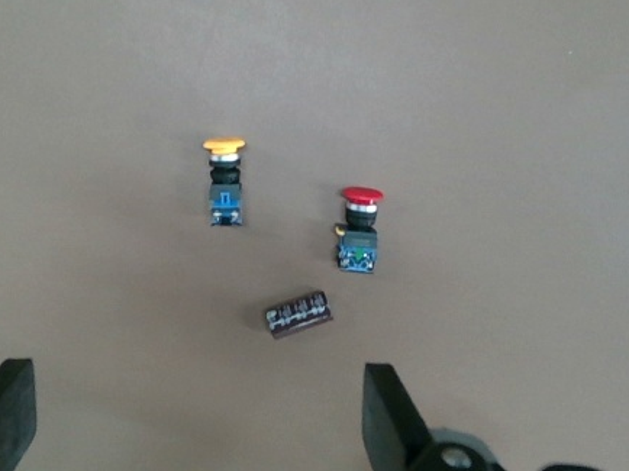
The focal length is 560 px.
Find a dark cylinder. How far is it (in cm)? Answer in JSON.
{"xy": [297, 313], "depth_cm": 54.5}
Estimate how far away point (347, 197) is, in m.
0.536
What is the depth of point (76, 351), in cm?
57.6
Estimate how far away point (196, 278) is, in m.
0.565
